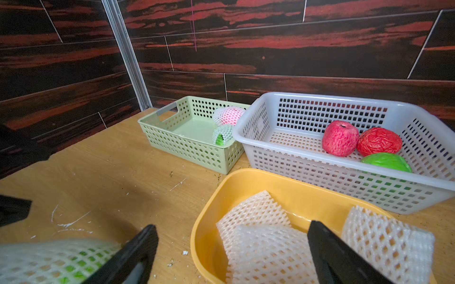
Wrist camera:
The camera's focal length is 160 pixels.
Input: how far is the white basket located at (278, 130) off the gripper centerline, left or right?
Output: 14.7 cm right
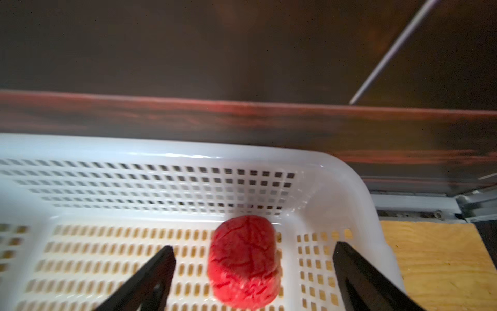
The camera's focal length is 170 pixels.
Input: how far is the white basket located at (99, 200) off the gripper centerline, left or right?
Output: 15.9 cm left
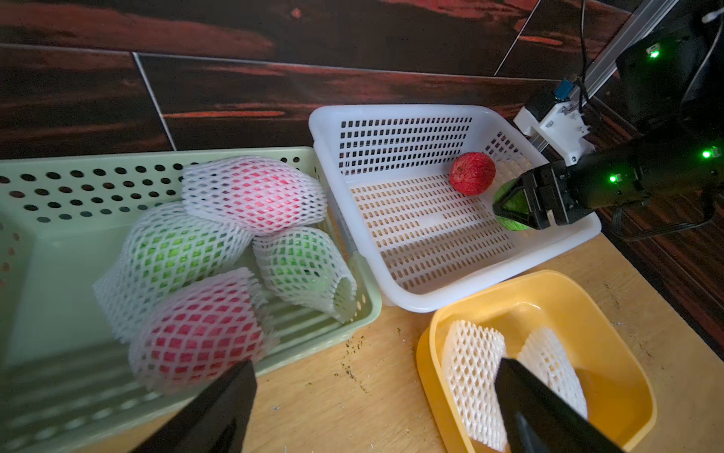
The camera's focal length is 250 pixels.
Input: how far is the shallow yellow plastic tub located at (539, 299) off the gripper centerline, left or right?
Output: 22.9 cm right
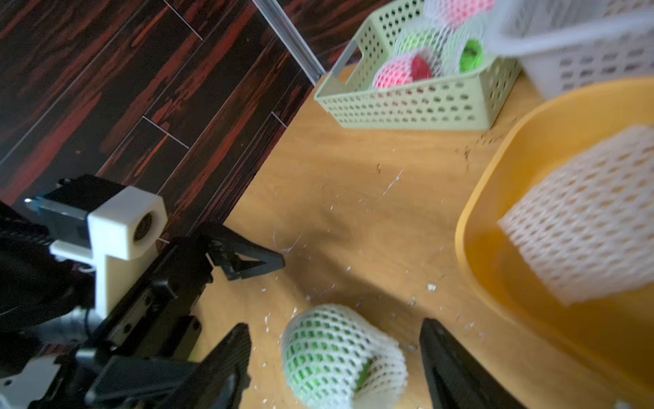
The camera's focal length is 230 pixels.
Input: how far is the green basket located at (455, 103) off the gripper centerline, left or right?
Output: 13.5 cm right
